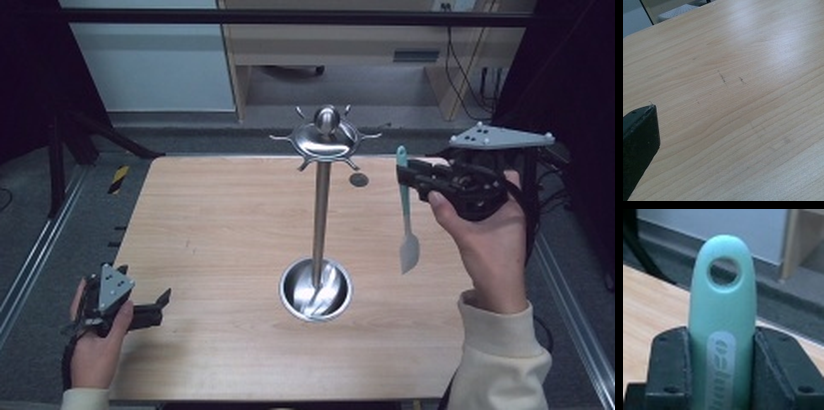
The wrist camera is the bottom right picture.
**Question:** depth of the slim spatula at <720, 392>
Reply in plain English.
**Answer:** Along the camera's viewing axis, the slim spatula at <720, 392> is 0.104 metres out.

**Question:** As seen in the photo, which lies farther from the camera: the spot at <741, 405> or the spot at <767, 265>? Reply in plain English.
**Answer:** Given the spot at <741, 405> and the spot at <767, 265>, the farther one from the lens is the spot at <767, 265>.

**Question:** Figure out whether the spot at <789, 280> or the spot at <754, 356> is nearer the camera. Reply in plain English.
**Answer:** Of the spot at <754, 356> and the spot at <789, 280>, the shallower in depth is the spot at <754, 356>.

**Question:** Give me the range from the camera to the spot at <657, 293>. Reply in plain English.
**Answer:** The depth of the spot at <657, 293> is 0.678 metres.

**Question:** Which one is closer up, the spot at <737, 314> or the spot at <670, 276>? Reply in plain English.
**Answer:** Comparing the spot at <737, 314> with the spot at <670, 276>, the nearer to the camera is the spot at <737, 314>.

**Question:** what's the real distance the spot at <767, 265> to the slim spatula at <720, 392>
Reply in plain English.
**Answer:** The 3D distance between the spot at <767, 265> and the slim spatula at <720, 392> comes to 1.633 metres.

